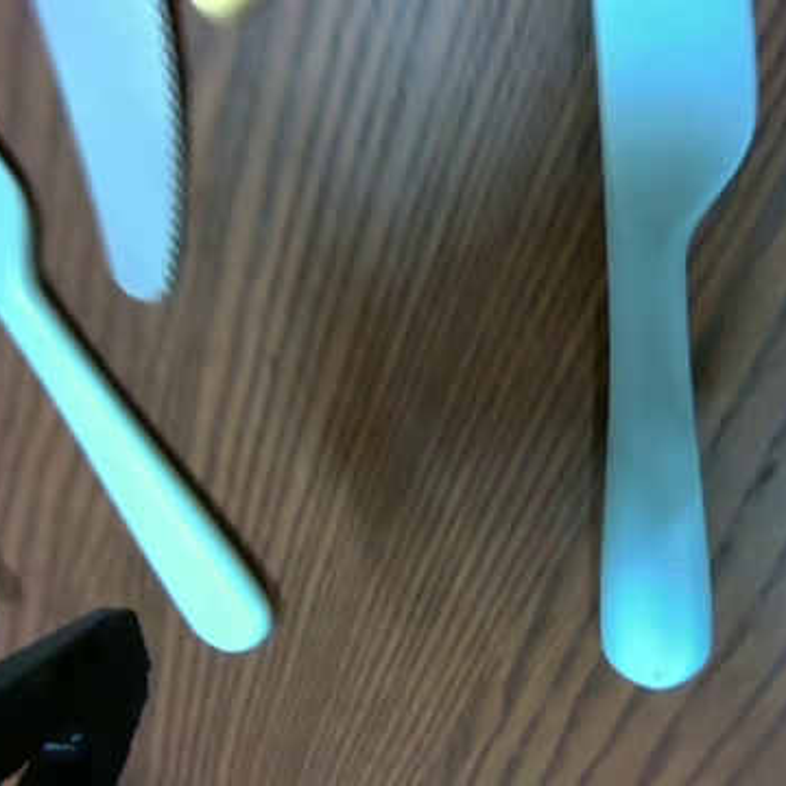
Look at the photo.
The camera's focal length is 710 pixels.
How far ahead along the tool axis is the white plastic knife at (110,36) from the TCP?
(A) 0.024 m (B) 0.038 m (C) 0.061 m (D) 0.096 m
(C)
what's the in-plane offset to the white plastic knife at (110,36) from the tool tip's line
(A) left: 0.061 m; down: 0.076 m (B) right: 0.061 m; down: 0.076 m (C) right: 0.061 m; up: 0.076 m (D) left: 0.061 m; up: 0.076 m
(D)
